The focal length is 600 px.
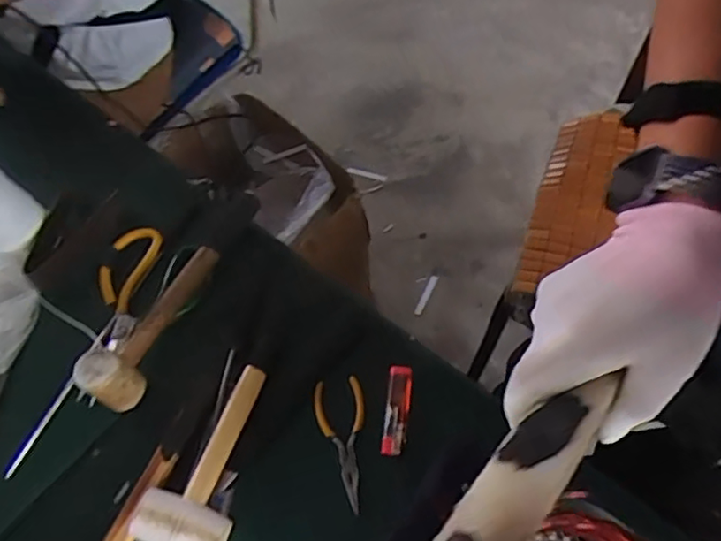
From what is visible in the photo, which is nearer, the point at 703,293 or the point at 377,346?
the point at 703,293

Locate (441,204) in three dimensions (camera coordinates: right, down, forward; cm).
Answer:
(22.0, -17.9, 161.9)

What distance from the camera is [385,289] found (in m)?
1.478

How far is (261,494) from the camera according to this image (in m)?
0.548

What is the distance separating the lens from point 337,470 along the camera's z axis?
1.820 feet

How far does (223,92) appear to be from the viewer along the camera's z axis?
127.8 cm

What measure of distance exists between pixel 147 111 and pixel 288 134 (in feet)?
0.935

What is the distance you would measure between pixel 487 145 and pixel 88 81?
3.799 ft

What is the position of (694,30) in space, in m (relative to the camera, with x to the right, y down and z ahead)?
(0.198, -0.142, 0.353)

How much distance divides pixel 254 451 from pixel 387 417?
13.0 cm

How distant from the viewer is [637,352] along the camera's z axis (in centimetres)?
30.6

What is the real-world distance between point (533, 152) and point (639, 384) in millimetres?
1568

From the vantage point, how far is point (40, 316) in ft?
2.045

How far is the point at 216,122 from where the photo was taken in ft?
3.999

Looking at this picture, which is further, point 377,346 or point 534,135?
point 534,135

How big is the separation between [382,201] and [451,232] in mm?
217

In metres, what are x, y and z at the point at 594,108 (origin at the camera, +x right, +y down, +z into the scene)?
(0.665, -0.461, 1.695)

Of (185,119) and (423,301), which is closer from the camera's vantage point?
(185,119)

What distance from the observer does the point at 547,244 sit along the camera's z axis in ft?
2.923

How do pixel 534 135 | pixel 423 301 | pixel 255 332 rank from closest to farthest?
pixel 255 332 → pixel 423 301 → pixel 534 135

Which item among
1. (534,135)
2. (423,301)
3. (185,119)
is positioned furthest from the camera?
(534,135)

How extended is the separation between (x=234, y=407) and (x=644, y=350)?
1.264ft

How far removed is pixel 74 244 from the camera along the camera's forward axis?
64.5 centimetres
